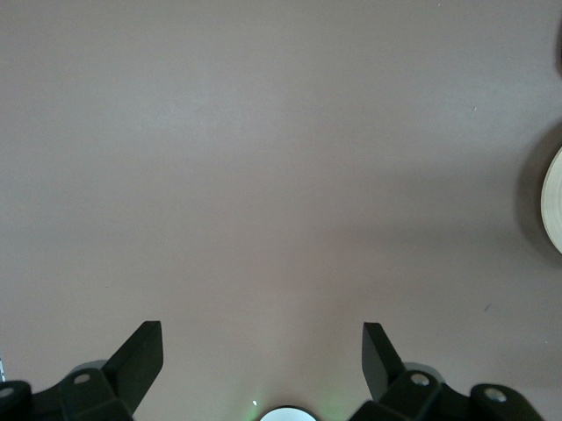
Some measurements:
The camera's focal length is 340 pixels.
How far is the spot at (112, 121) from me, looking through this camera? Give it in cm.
Maybe 62.6cm.
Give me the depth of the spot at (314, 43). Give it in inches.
22.6in, roughly.
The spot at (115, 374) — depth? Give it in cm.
11.4cm from the camera.
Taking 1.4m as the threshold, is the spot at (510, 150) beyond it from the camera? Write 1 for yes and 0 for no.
0
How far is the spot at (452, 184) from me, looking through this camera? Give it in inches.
Roughly 24.1in.
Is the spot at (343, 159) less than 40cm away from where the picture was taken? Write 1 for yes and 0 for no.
0
